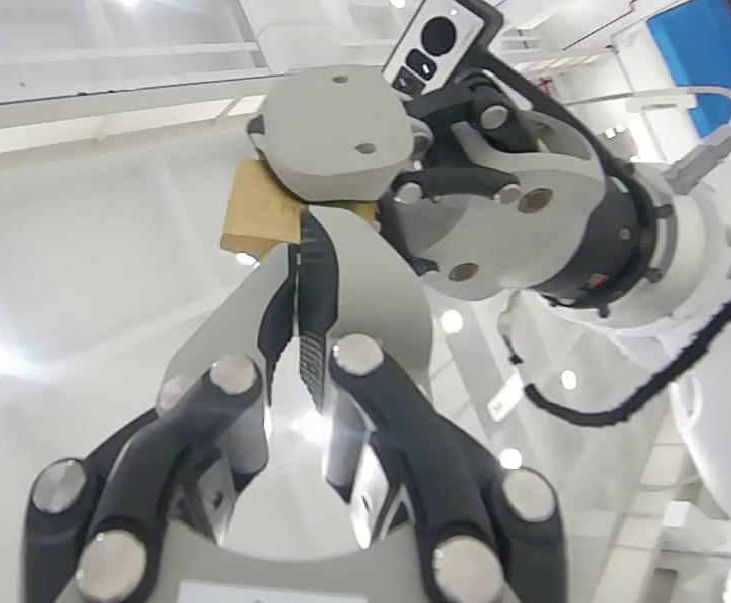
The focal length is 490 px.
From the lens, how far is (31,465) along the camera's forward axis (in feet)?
6.772

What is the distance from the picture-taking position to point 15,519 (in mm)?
1959

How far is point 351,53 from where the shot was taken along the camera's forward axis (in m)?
3.929

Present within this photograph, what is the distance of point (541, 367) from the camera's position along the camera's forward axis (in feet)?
16.907
